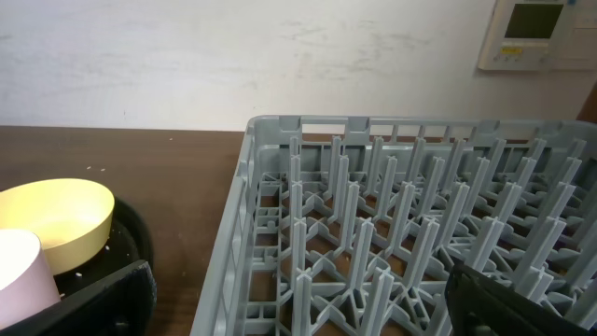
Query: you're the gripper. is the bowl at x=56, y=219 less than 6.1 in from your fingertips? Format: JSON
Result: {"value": false}
